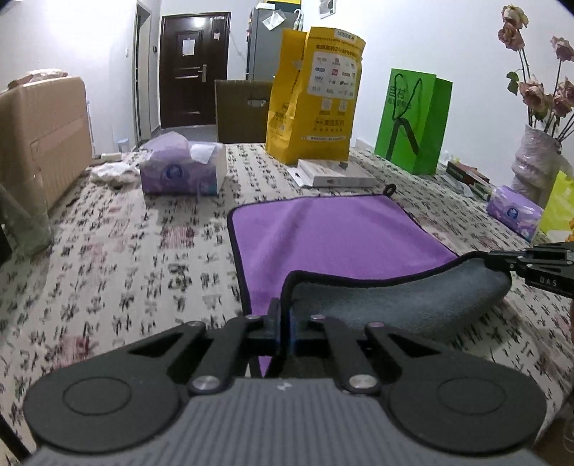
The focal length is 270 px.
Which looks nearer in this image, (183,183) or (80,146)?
(183,183)

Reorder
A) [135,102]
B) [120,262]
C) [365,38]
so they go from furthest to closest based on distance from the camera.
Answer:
[135,102]
[365,38]
[120,262]

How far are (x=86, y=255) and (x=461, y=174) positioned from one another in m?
0.86

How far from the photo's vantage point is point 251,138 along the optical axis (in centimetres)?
119.1

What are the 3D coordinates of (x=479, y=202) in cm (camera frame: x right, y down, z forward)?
(47.8, -9.0, 53.1)

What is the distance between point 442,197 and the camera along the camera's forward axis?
518 millimetres

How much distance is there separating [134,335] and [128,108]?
3.43 metres

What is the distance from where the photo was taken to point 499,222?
1.471 ft

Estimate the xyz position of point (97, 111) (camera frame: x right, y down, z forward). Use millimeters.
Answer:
(-1874, -1273, 1954)

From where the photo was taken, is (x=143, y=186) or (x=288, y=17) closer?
(x=143, y=186)

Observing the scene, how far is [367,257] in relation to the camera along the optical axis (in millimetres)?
307

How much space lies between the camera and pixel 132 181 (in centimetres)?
44.7

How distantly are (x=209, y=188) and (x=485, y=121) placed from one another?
959 millimetres

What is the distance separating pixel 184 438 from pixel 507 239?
575mm

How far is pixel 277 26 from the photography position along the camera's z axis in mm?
2294

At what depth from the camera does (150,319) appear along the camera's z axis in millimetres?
212

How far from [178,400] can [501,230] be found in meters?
0.60

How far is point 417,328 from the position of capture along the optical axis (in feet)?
0.59

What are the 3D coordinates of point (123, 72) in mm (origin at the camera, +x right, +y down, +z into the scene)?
(-1824, -1875, 2162)

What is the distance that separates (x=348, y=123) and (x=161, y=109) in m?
4.51

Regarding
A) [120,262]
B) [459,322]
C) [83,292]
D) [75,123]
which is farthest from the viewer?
[75,123]

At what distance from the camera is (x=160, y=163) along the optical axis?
0.38 meters
